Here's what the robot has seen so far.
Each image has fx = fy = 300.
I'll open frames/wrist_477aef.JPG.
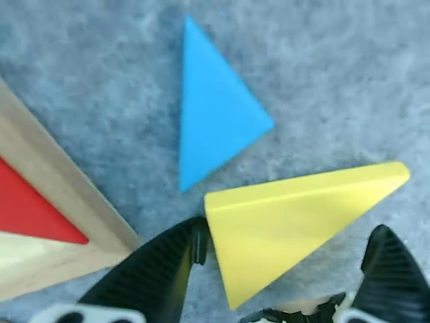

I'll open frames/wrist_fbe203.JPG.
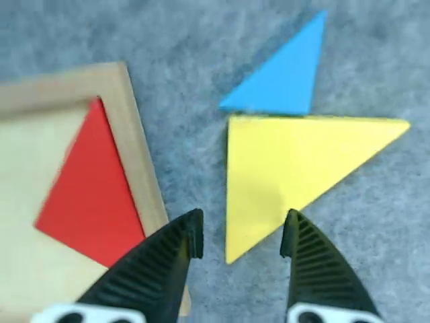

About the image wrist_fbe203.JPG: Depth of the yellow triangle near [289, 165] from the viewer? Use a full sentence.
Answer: Relative to the camera, the yellow triangle near [289, 165] sits at a depth of 0.123 m.
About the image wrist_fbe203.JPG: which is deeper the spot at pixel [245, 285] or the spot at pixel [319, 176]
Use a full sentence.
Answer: Between the spot at pixel [245, 285] and the spot at pixel [319, 176], the one lying at greater depth is the spot at pixel [245, 285].
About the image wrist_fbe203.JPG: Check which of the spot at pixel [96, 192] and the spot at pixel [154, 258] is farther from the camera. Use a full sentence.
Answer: As for the spot at pixel [96, 192] and the spot at pixel [154, 258], the farther away is the spot at pixel [96, 192].
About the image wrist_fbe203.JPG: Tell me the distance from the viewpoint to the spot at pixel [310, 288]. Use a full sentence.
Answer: The camera is separated from the spot at pixel [310, 288] by 0.083 m.
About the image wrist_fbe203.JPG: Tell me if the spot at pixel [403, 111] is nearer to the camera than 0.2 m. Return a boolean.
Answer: True
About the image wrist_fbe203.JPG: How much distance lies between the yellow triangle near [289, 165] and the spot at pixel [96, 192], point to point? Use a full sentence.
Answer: The spot at pixel [96, 192] lies at a distance from the yellow triangle near [289, 165] of about 0.081 m.
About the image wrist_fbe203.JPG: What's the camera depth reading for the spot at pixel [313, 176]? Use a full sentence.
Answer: The image puts the spot at pixel [313, 176] at a depth of 0.123 m.
